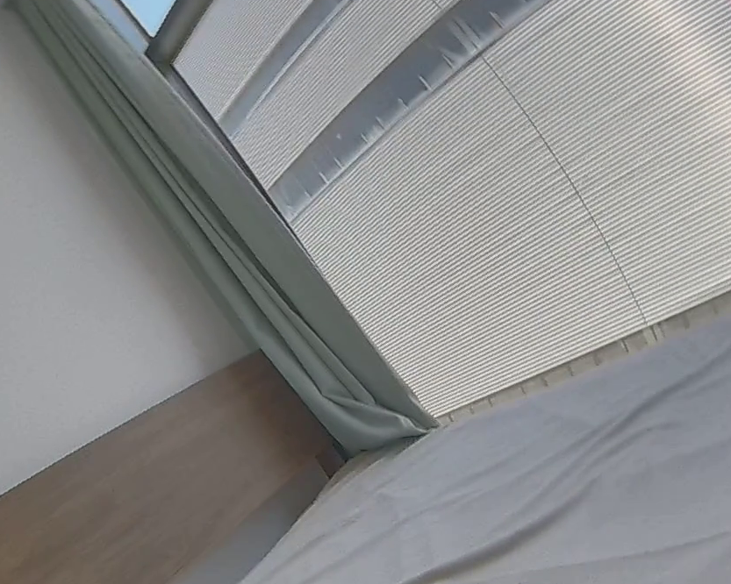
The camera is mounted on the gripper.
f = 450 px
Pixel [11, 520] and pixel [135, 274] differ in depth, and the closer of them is pixel [11, 520].
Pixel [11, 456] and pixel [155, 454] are 354 millimeters apart.
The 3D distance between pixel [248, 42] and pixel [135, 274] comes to 830 millimeters.
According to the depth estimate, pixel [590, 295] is 1109 millimeters from the camera.
